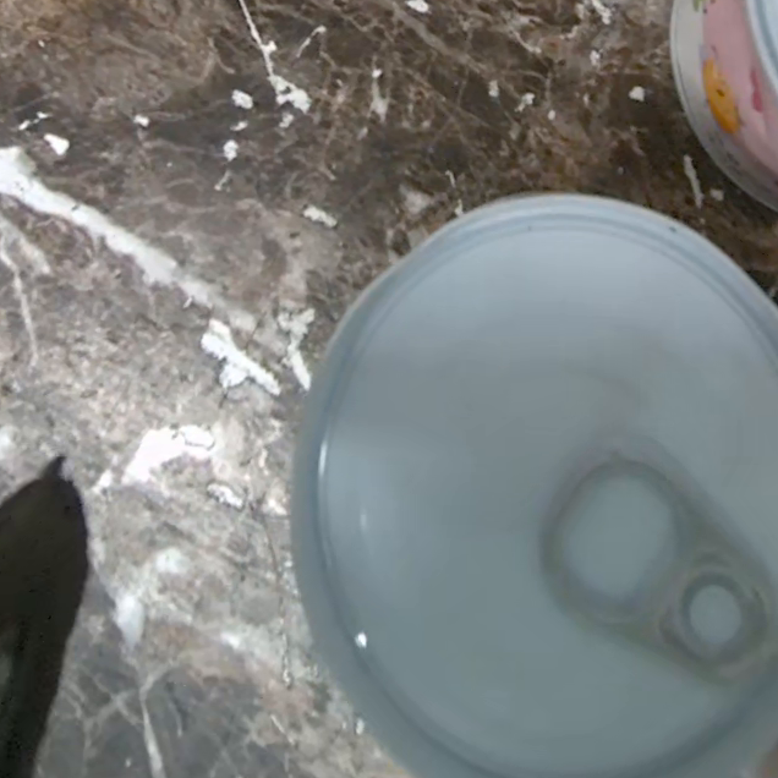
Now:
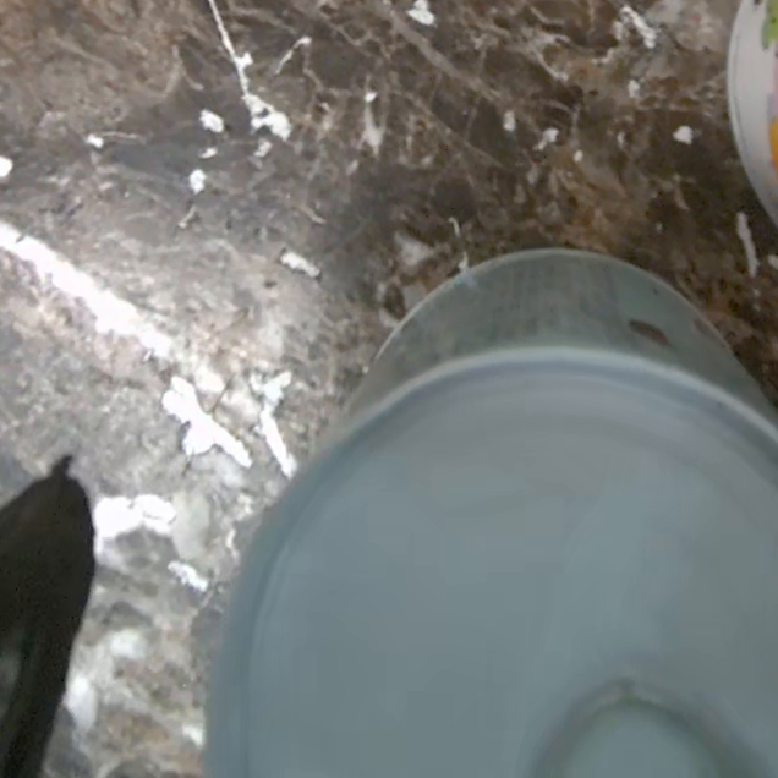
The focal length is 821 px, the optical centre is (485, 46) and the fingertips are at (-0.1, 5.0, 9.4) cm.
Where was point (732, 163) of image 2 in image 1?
[677, 114]
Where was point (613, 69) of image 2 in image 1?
[577, 42]
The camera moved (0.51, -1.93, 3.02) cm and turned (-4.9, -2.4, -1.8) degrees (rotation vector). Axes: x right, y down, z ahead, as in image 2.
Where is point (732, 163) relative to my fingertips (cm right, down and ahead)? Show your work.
In image 1: (677, 114)
Lens distortion: small
Corrected for the turn = (677, 114) rotated by (4.9, 2.4, 1.8) degrees = (712, 51)
Shift in y = 51 - 163 = -112 px
Pixels from centre = 51 - 46 = 5 px
Depth = (focal length * move down - pixels from centre * move ahead) / shift = (821 * (-1.93) - 5 * 3.02) / (-112) = (-1584.53 - 15.1) / (-112) = -1599.63 / (-112) = 14.3 cm
Right of the camera = (x - centre x) * depth / focal length = (732 - 485) * 14.3 / 821 = 4.3 cm
Down from the camera = (y - centre y) * depth / focal length = (163 - 46) * 14.3 / 821 = 2.0 cm
Offset = (right, down, depth) - fingertips = (4.3, 2.0, 14.3) - (-0.1, 5.0, 9.4) = (4.4, -3.0, 4.9) cm
Would closing now pinch that exact spot? no
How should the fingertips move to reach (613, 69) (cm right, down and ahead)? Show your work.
In image 1: (577, 42)
Lens distortion: small
Corrected for the turn = (577, 42) rotated by (4.9, 2.4, 1.8) degrees = (614, -25)
Shift in y = -25 - 69 = -94 px
Pixels from centre = -25 - 46 = -71 px
Depth = (focal length * move down - pixels from centre * move ahead) / shift = (821 * (-1.93) - (-71) * 3.02) / (-94) = (-1584.53 - (-214.42)) / (-94) = -1370.11 / (-94) = 14.6 cm
Right of the camera = (x - centre x) * depth / focal length = (613 - 485) * 14.6 / 821 = 2.3 cm
Down from the camera = (y - centre y) * depth / focal length = (69 - 46) * 14.6 / 821 = 0.4 cm
Offset = (right, down, depth) - fingertips = (2.3, 0.4, 14.6) - (-0.1, 5.0, 9.4) = (2.4, -4.6, 5.2) cm
Would closing now pinch that exact spot? no
